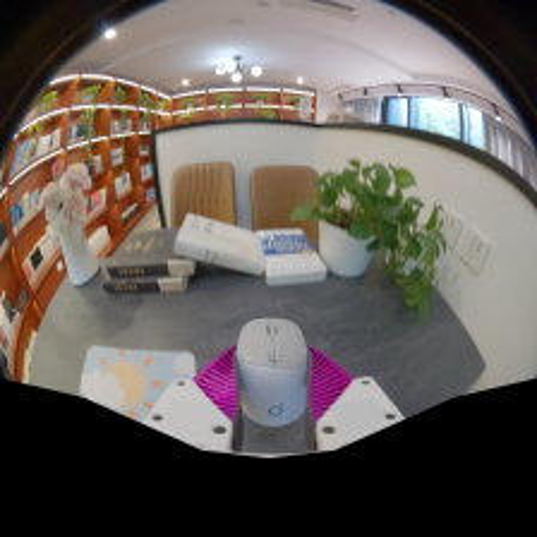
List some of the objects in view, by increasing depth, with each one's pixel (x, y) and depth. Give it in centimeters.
- light blue mouse pad: [125, 382]; 24.8 cm
- green potted plant: [360, 209]; 38.0 cm
- dark gray book: [142, 255]; 44.0 cm
- white book: [202, 238]; 45.4 cm
- white flower vase: [344, 255]; 46.8 cm
- white book: [291, 257]; 51.3 cm
- brown chair: [274, 190]; 102.3 cm
- brown chair: [195, 188]; 117.2 cm
- green potted plant: [224, 101]; 325.7 cm
- green potted plant: [260, 99]; 332.7 cm

